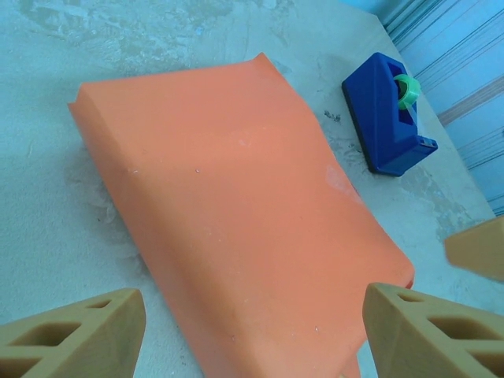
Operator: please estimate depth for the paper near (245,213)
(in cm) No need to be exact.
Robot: About 18 cm
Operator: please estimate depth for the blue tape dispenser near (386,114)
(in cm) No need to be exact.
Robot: About 38 cm
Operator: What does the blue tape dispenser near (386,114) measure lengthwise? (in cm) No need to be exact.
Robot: About 16 cm
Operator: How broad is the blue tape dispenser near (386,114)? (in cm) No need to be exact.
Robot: About 8 cm
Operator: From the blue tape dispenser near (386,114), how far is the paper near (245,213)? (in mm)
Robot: About 289 mm
